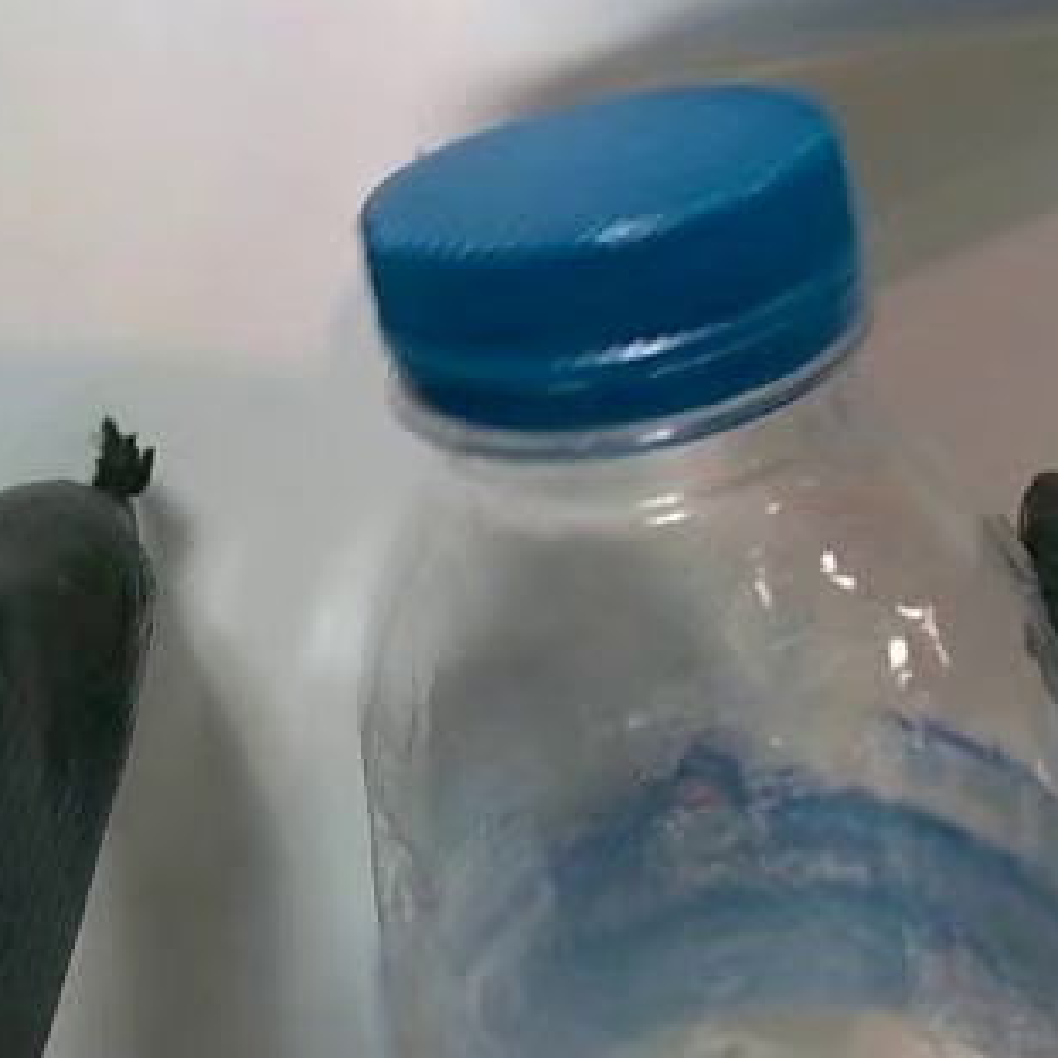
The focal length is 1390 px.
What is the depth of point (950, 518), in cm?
9.1
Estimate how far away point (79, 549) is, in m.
0.09
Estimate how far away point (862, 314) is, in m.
0.09
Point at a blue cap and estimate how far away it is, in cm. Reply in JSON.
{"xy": [620, 256], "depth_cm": 7.0}
